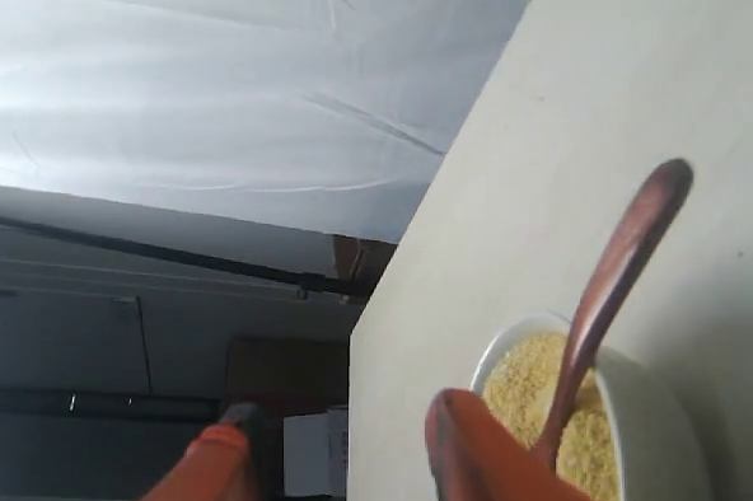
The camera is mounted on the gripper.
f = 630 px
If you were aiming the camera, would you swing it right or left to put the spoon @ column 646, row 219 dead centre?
Right

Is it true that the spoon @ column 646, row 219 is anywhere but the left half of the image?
Yes

